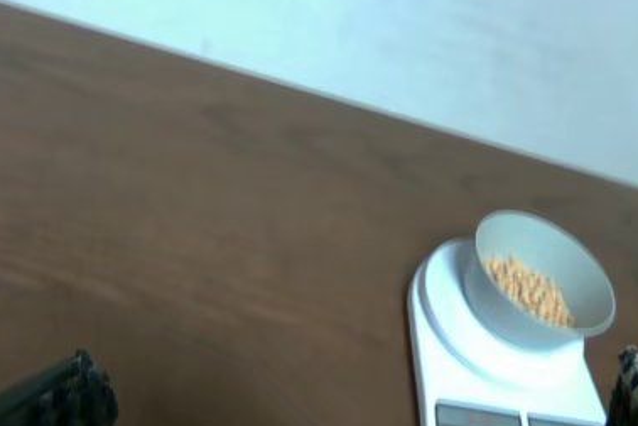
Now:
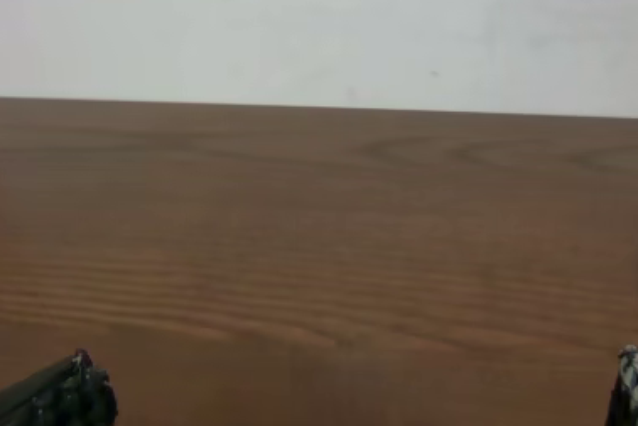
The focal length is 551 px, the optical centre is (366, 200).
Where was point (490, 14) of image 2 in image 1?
[348, 12]
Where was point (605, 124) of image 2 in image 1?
[422, 131]
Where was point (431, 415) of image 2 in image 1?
[210, 375]
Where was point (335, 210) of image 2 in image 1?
[164, 171]
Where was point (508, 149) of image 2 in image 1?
[336, 139]
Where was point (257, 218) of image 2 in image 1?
[86, 166]
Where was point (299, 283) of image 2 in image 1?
[117, 241]
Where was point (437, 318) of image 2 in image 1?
[234, 293]
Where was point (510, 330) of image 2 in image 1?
[291, 311]
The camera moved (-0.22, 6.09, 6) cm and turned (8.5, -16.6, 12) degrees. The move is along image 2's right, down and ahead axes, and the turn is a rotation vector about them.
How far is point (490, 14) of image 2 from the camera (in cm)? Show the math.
Match in image 1: (348, 12)
Lens distortion: small
With the camera's turn undone = (348, 12) rotated by (-8.5, 16.6, -12) degrees = (477, 87)
Shift in y = 87 - 14 = 73 px
Pixels from centre = 87 - 200 = -113 px
Depth = (focal length * move down - pixels from centre * move ahead) / shift = (551 * 6.09 - (-113) * 6) / 73 = (3355.59 - (-678)) / 73 = 4033.59 / 73 = 55.3 cm
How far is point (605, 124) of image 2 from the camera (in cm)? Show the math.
Match in image 1: (422, 131)
Lens distortion: small
With the camera's turn undone = (422, 131) rotated by (-8.5, 16.6, -12) degrees = (582, 183)
Shift in y = 183 - 124 = 59 px
Pixels from centre = 183 - 200 = -17 px
Depth = (focal length * move down - pixels from centre * move ahead) / shift = (551 * 6.09 - (-17) * 6) / 59 = (3355.59 - (-102)) / 59 = 3457.59 / 59 = 58.6 cm
